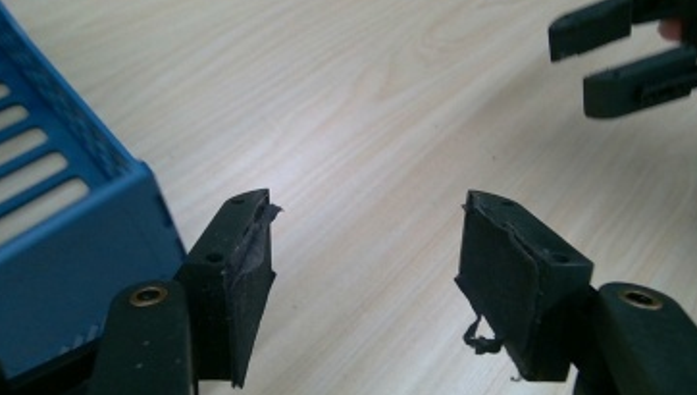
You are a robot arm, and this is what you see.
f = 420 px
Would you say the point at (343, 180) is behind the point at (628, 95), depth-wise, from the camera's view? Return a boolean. True
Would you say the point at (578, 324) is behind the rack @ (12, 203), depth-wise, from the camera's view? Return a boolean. False
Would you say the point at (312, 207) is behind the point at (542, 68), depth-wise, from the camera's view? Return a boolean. False
